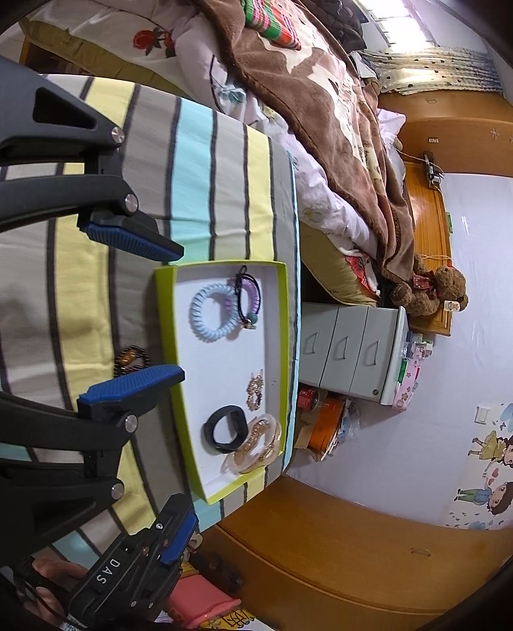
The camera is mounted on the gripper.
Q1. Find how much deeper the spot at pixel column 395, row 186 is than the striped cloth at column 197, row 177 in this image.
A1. 69.6 cm

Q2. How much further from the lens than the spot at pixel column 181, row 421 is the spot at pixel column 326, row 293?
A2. 95.4 cm

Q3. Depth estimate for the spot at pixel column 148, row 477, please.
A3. 20.2 cm

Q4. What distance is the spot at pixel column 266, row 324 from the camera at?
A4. 30.6 cm

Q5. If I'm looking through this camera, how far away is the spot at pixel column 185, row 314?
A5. 22.3 cm

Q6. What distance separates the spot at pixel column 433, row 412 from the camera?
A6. 90.9 cm

